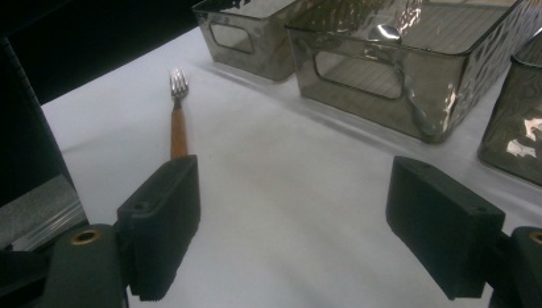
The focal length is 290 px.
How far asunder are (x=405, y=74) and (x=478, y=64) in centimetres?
4.7

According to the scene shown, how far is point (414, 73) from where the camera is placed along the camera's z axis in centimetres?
19.3

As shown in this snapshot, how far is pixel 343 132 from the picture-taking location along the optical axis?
10.12 inches

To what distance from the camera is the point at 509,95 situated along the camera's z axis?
16.5cm

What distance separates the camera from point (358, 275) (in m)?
0.170

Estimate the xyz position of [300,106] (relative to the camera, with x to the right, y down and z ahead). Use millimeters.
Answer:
(30, -49, 299)

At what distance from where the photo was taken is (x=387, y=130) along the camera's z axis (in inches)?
9.75

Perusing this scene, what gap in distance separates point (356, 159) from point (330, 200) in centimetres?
4.5

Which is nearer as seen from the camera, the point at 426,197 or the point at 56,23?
the point at 426,197

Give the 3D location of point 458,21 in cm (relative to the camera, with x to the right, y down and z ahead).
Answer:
(22.3, -15.7, 34.2)

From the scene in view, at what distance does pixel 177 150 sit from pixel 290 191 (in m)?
0.121

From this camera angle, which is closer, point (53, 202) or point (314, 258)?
point (314, 258)

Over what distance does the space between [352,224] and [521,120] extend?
115 millimetres

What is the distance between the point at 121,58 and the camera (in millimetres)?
1056

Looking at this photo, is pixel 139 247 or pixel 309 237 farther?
pixel 309 237

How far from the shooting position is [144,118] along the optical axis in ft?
1.153

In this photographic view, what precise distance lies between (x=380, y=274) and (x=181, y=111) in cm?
26.1

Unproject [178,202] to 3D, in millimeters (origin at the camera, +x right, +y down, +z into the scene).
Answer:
(-26, 14, 81)

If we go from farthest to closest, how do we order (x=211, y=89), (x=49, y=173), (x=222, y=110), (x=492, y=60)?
(x=49, y=173) → (x=211, y=89) → (x=222, y=110) → (x=492, y=60)

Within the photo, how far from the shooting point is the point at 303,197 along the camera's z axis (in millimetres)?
218

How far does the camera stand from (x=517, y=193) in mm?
183

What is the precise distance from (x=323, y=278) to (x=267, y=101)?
0.659ft

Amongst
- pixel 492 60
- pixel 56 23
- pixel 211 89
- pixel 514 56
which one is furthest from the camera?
pixel 56 23
